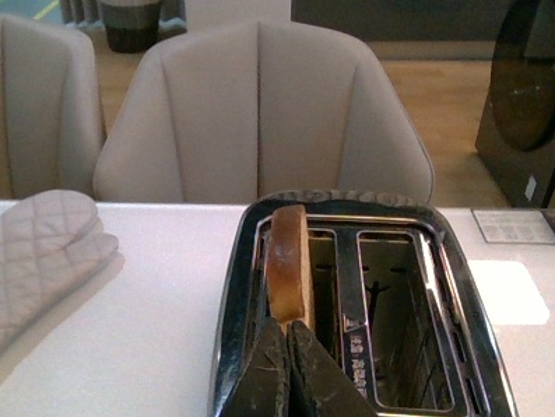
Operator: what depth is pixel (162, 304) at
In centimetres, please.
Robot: ~59 cm
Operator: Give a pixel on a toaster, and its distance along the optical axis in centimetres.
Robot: (347, 291), 34 cm
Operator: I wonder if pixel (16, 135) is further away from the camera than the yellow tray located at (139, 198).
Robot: I don't see any yellow tray in this image.
